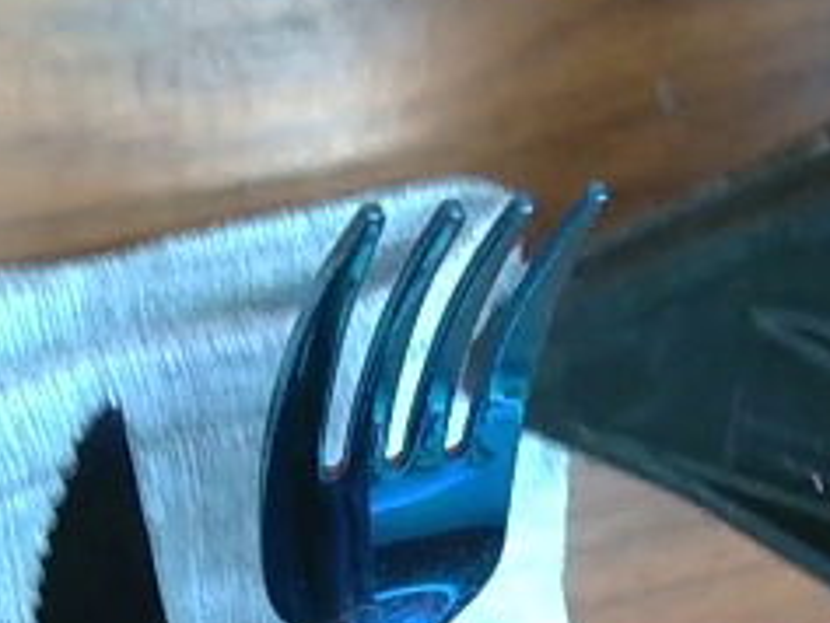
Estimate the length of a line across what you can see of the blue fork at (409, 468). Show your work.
Actual size ~ 2.4 cm
Edges: (267, 427), (509, 498)
Apparent size = sqrt((509 - 267)**2 + (498 - 427)**2) = 252 px
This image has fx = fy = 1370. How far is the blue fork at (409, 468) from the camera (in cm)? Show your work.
Depth = focal length * actual size / apparent size = 1370 * 2.4 / 252 = 13.0 cm
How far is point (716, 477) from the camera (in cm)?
14.8
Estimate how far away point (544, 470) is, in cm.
16.8
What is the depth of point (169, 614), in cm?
14.8
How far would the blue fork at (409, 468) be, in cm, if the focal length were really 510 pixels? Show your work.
Depth = focal length * actual size / apparent size = 510 * 2.4 / 252 = 4.9 cm
